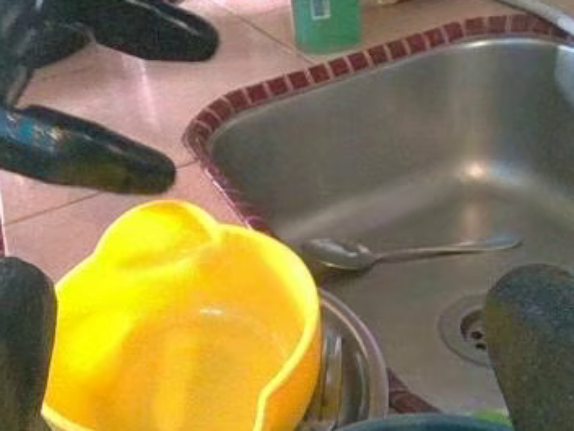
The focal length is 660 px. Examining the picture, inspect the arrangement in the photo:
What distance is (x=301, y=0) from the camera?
58.9cm

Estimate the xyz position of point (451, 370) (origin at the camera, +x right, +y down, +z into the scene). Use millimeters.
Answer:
(120, 114, 490)

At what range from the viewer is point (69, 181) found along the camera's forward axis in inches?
9.07

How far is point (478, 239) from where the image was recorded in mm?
613

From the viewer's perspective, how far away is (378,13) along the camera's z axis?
2.147ft

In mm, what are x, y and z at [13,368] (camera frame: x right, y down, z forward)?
(-34, 19, 78)

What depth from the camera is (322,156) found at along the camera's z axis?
60.0cm

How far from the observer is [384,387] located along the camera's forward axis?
0.25 m

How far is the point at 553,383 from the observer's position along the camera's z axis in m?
0.08

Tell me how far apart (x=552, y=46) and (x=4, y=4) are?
47.6 centimetres

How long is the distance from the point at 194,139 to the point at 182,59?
8.85 inches

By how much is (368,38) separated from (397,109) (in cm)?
7.1

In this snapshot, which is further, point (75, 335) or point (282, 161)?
point (282, 161)

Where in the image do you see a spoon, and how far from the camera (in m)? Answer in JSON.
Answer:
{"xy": [405, 252], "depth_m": 0.604}

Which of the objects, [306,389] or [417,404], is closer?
[306,389]

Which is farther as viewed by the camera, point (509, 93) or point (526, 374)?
point (509, 93)

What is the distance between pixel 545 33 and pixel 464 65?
0.07 meters

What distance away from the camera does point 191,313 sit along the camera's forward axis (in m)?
0.29
